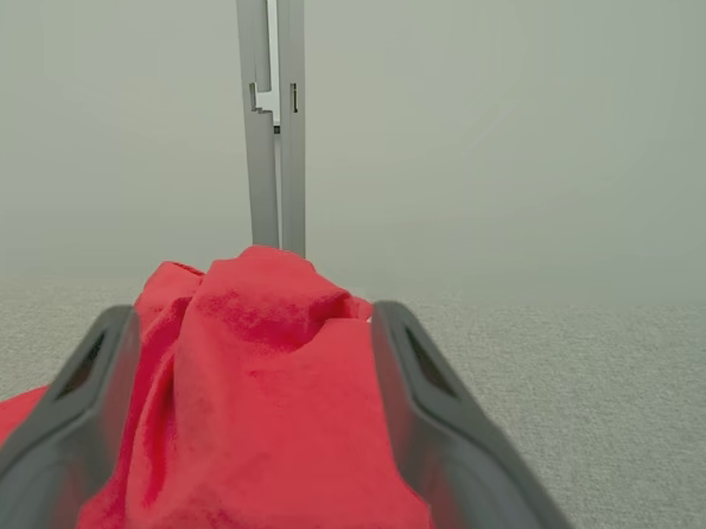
### please estimate depth for the garment at column 234, row 467
Use mm. Just the number.
203

### please estimate depth for the spot at pixel column 300, row 336
Use mm. Just the number.
278

### please estimate depth for the spot at pixel column 602, row 55
Use mm. Just the number.
703

### please estimate depth for the spot at pixel column 165, row 76
Use mm. Just the number.
730

### please estimate depth for the spot at pixel column 350, row 518
Use mm. Just the number.
196

